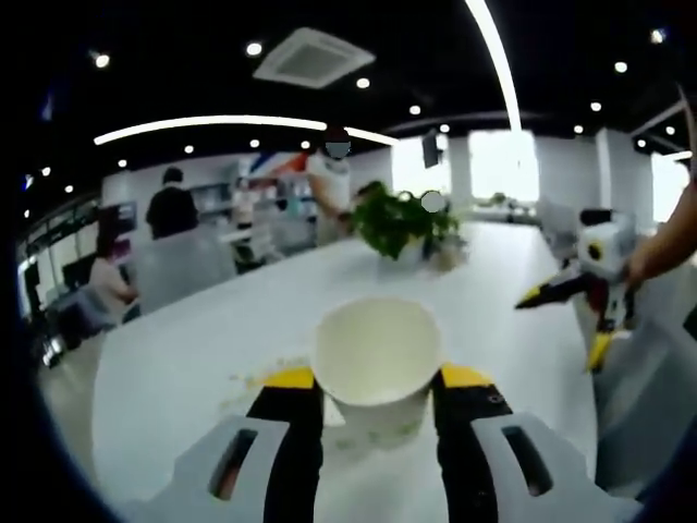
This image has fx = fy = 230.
[request] Determine the distance from the surface at column 322, row 192 to the potted plant at pixel column 406, row 221. Use millimeters. Format: JSON
[reply] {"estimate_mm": 881}
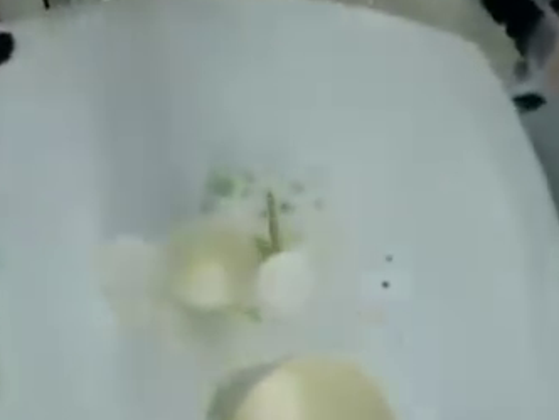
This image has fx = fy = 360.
[request] Determine the distance from the surface at column 263, row 51 to the surface at column 140, row 26. Use millimeters. Format: JSON
[reply] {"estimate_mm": 178}
